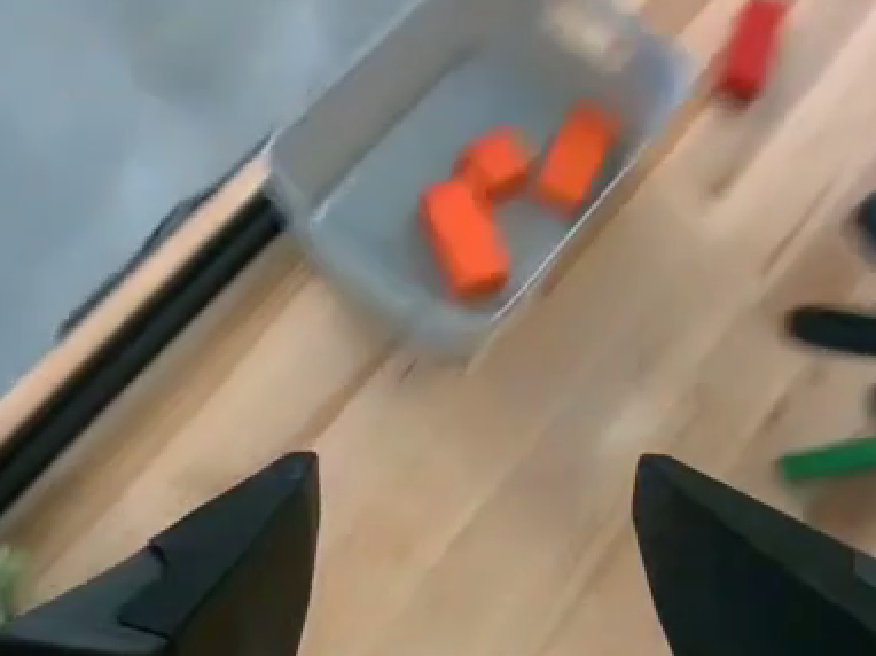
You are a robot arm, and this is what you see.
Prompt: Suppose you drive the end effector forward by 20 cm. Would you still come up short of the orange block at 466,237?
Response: Yes

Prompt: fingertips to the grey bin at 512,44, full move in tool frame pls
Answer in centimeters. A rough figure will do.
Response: 4 cm to the right; 8 cm up; 39 cm forward

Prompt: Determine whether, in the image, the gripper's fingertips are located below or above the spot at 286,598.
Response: Above

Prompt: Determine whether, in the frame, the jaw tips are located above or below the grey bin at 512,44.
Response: Below

